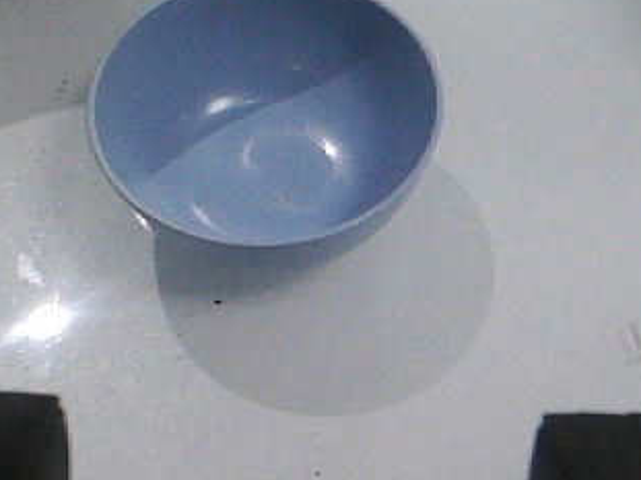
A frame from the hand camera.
The distance separating the blue bowl @ column 266, row 110 and the surface at column 372, row 3 is roughly 6.7cm.
The blue bowl @ column 266, row 110 is at a depth of 43.8cm.
The distance between the lens and the surface at column 238, row 159 is 42.9cm.
Looking at the surface at column 258, row 472 and the surface at column 56, row 31, what sits nearer the lens is the surface at column 258, row 472.
The surface at column 508, row 330 has a depth from the camera of 39.0cm.
The surface at column 372, row 3 lies at roughly 40.5cm from the camera.
